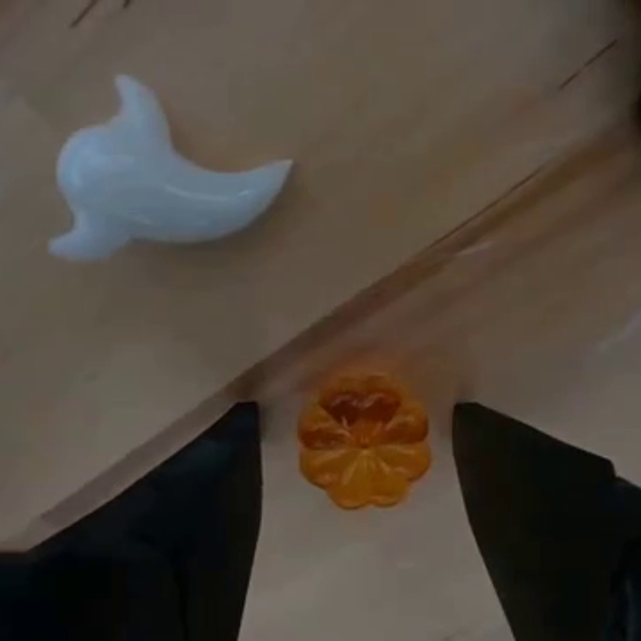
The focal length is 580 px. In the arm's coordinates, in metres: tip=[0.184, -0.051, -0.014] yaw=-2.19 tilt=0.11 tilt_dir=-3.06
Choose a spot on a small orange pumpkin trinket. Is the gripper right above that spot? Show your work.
Small orange pumpkin trinket: pixel (362, 437)
Going straight down, the gripper lands at: (369, 426)
Error right in the image ≈ -0.002 m
Error up in the image ≈ 0.003 m
Image right, in the arm's axes = (cos(yaw), sin(yaw)) = (cos(-2.19), sin(-2.19)) = (-0.580, -0.814)
Image up, in the arm's axes = (-sin(yaw), cos(yaw)) = (0.814, -0.580)
Move = error right × image right + error up × image up = -0.002 × (-0.580, -0.814) + 0.003 × (0.814, -0.580) = (0.004, 0.000) m
New position = tip + move = (0.184, -0.051) + (0.004, 0.000) = (0.188, -0.051) m
Distance to move = √(0.004² + 0.000²) = 0.004 m
Lined up (within 0.02 m)? 0.004 < 0.02, so yes
